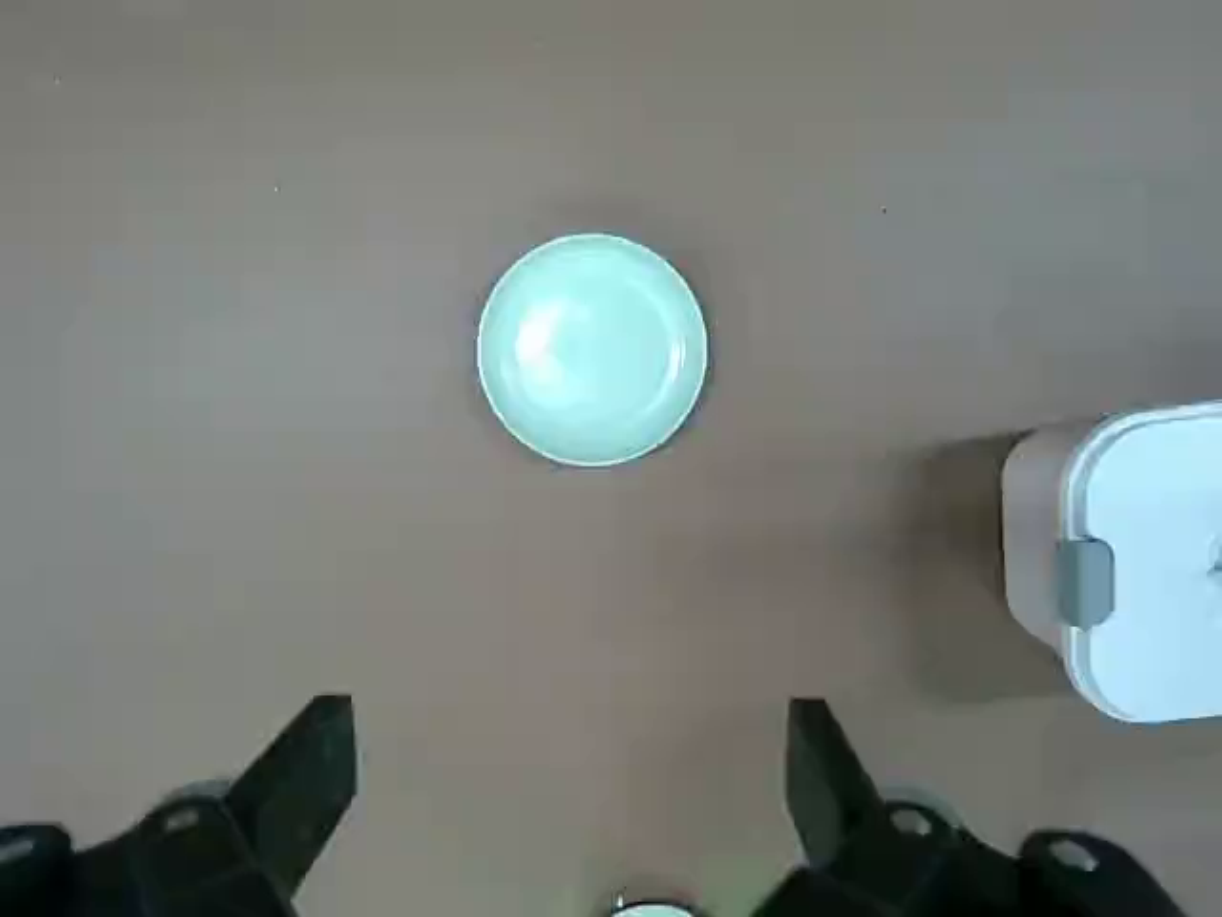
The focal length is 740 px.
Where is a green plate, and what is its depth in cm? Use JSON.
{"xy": [592, 348], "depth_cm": 65.3}
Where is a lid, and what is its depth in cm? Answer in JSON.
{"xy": [1138, 564], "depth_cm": 54.9}
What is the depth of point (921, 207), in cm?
65.9
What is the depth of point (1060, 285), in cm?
67.0
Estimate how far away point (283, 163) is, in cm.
64.1
